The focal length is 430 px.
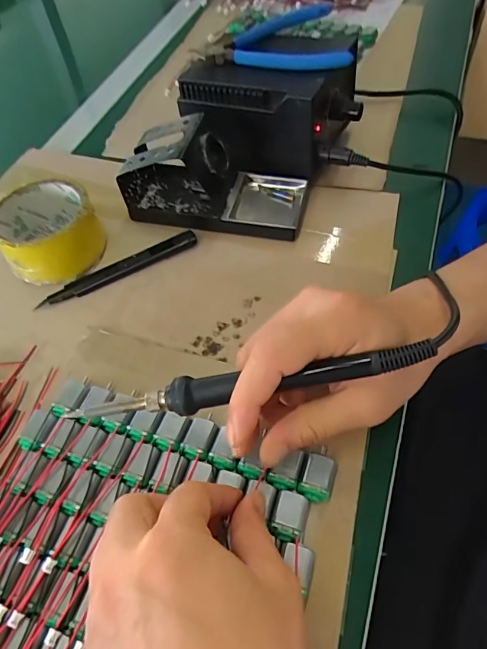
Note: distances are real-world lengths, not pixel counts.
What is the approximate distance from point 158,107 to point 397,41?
36.4 cm

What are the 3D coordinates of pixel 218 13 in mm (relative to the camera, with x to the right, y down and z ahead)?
(-38, -463, 663)

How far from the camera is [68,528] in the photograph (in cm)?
24.8

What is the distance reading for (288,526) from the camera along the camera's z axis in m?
0.242

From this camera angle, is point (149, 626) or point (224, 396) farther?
point (224, 396)

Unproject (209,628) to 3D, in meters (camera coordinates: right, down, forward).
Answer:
(-0.012, 0.105, 0.144)

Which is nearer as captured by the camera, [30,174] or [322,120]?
[322,120]

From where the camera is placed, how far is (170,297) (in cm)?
36.1

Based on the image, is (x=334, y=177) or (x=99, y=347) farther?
(x=334, y=177)

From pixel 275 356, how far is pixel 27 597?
188 mm

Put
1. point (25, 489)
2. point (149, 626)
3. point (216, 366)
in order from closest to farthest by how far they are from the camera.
point (149, 626)
point (25, 489)
point (216, 366)

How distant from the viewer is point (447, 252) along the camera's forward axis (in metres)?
1.363

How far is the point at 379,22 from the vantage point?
0.621 meters

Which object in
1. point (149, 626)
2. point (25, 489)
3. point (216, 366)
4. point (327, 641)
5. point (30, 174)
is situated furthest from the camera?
point (30, 174)

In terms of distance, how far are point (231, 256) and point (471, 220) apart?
1.153 m

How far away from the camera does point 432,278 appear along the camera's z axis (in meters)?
0.299

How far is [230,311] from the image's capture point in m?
0.347

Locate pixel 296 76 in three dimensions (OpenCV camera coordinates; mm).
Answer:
(46, -216, 388)

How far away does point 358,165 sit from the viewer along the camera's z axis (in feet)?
1.326

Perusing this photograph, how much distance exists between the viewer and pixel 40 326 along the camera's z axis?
34.9 centimetres

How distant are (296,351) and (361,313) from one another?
1.73 inches

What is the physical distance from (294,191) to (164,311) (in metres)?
0.175
